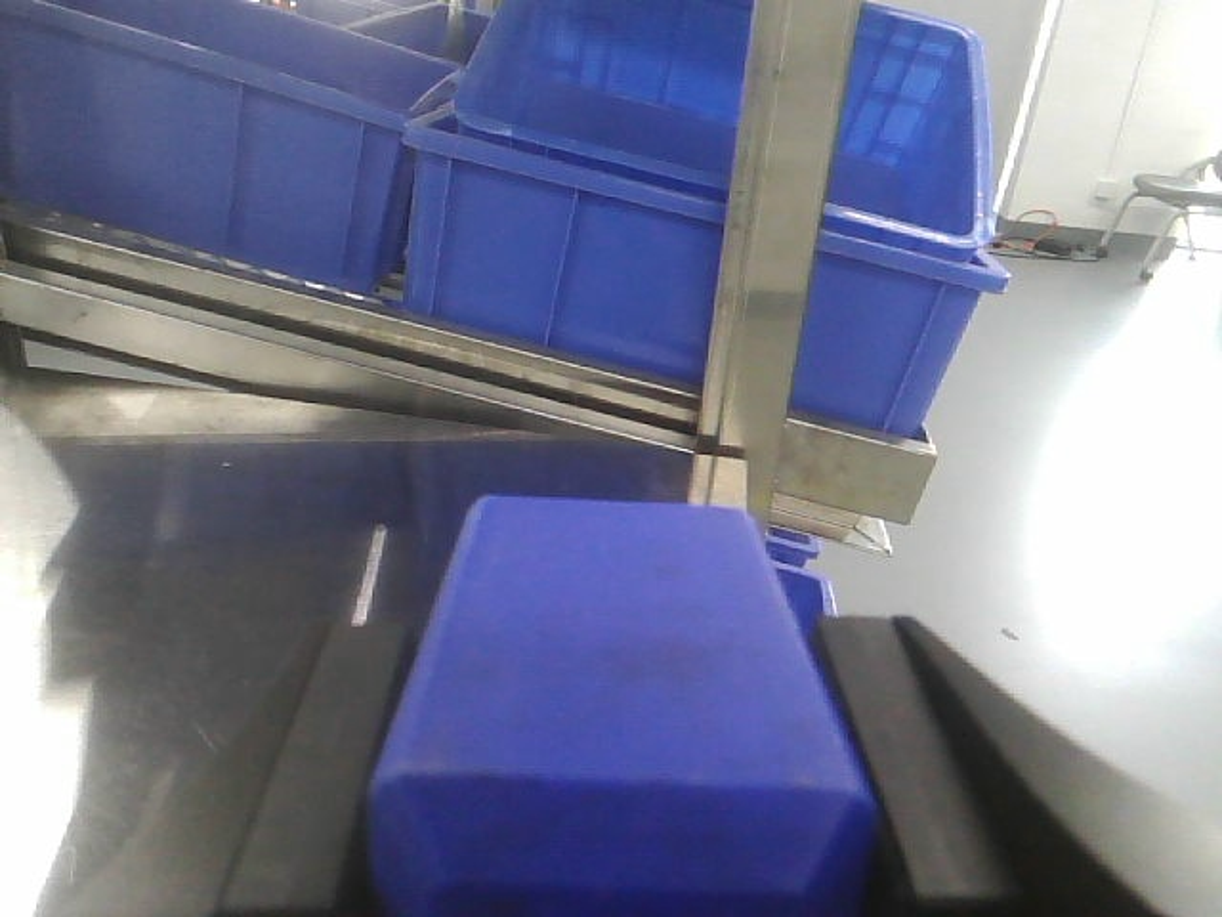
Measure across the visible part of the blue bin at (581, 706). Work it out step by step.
Actual size ≈ 3.9 cm
Edge pixels: (401, 706), (835, 706)
Size in pixels = 835 - 401 = 434 px
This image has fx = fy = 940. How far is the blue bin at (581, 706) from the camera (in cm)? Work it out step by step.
Distance = focal length · actual size / size in pixels = 940 · 3.9 / 434 = 8.4 cm
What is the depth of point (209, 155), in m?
0.783
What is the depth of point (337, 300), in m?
0.781
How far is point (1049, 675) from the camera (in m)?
1.908
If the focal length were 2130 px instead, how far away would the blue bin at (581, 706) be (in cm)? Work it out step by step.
Distance = focal length · actual size / size in pixels = 2130 · 3.9 / 434 = 19.1 cm
